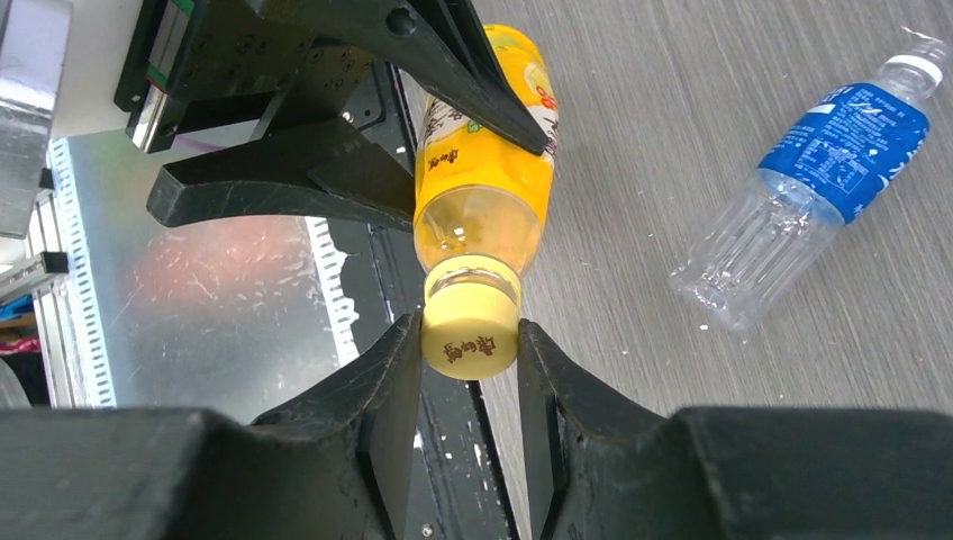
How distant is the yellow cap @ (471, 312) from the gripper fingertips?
0.7 inches

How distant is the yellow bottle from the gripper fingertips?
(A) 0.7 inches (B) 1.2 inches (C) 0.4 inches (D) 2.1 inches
(D)

